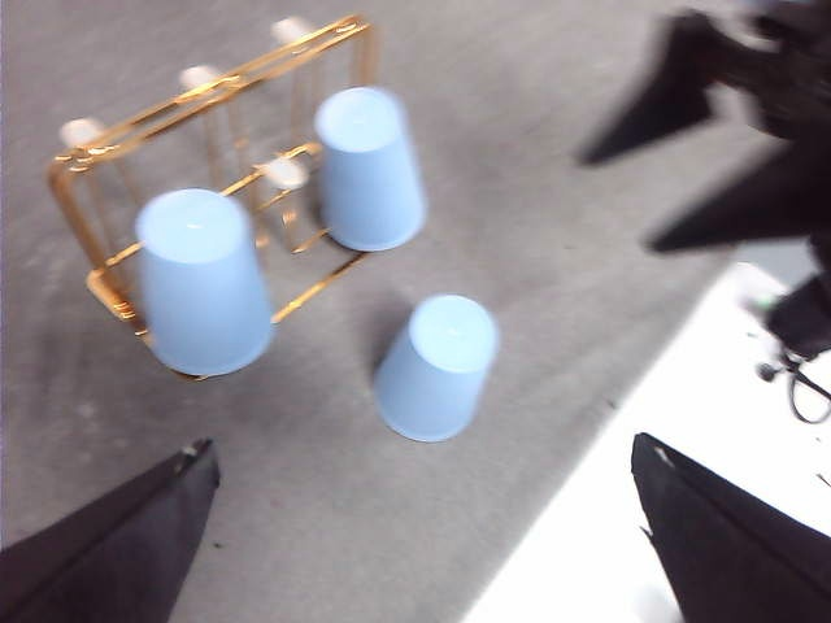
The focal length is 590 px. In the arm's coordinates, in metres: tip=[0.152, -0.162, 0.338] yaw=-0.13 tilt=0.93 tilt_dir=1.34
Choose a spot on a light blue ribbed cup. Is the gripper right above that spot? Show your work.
Light blue ribbed cup: at (203, 288)
Spot straight below the gripper: (368, 617)
Gap right in the image ≈ -0.108 m
Gap up in the image ≈ 0.156 m
Image right, in the arm's axes = (cos(yaw), sin(yaw)) = (cos(-0.13), sin(-0.13)) = (0.992, -0.130)
Image up, in the arm's axes = (-sin(yaw), cos(yaw)) = (0.130, 0.992)
Move = gap right · image right + gap up · image up = -0.108 · (0.992, -0.130) + 0.156 · (0.130, 0.992) = (-0.087, 0.169) m
Target = tip + move = (0.152, -0.162) + (-0.087, 0.169) = (0.065, 0.007) m
Length of the move = √((-0.087)² + 0.169²) = 0.190 m
Lined up (within 0.02 m)? 0.190 ≥ 0.02, so no
